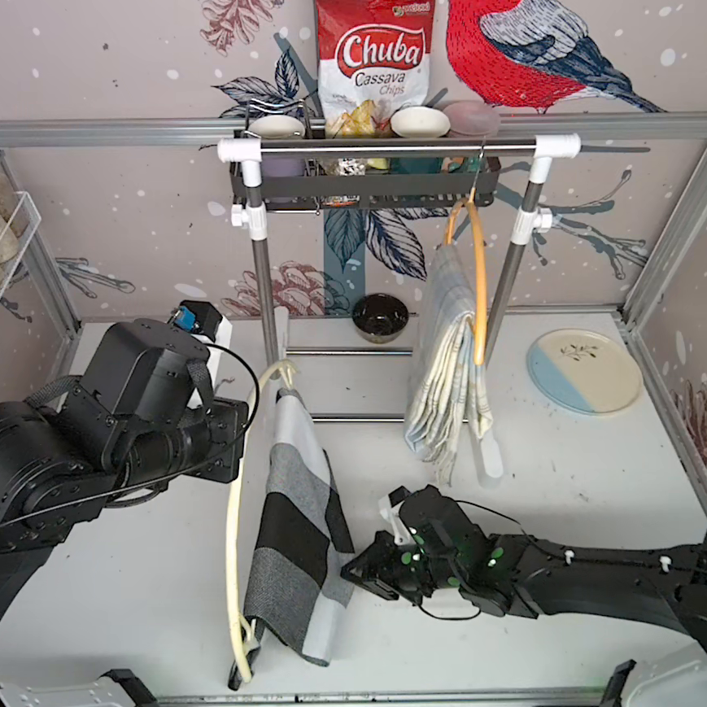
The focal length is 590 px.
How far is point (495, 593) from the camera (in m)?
0.634
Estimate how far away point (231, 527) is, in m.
0.573
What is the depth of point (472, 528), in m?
0.683
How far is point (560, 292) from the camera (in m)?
1.266
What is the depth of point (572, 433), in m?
1.065
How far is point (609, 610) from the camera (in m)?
0.541
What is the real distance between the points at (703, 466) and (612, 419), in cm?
17.6
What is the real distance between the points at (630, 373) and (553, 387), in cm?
15.8
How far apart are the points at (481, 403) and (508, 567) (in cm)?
23.6
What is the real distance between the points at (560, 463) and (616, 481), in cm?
9.2
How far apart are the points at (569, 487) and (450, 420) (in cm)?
30.7
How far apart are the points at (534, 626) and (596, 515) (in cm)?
22.9
